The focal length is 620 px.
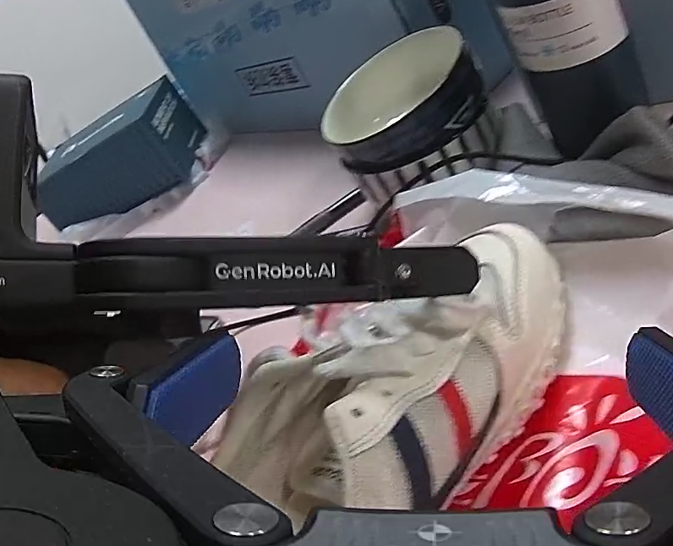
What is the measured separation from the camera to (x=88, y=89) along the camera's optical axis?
80.43 inches

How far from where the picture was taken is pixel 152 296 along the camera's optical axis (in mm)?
166

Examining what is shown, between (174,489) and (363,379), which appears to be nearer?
(174,489)

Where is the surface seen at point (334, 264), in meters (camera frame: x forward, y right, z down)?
(0.191, -0.001, -0.003)

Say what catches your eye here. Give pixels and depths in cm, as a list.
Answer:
- sneaker (450, 381): 22.2 cm

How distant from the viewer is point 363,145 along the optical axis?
38.6 centimetres

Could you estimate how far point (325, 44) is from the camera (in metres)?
0.55

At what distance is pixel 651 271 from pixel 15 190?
0.25 m

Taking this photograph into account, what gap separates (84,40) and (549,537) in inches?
90.88

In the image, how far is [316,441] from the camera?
0.813 feet

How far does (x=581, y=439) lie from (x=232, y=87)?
2.033ft

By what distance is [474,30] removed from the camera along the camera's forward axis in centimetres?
49.5

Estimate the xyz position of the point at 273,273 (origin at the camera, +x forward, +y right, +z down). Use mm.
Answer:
(179, -18, 0)

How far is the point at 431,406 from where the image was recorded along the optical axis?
0.698 feet

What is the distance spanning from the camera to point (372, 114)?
45.4 centimetres

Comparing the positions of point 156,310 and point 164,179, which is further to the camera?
point 164,179

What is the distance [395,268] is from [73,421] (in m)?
0.13

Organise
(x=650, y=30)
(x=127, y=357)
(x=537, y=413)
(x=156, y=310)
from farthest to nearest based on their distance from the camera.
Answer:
1. (x=650, y=30)
2. (x=537, y=413)
3. (x=127, y=357)
4. (x=156, y=310)
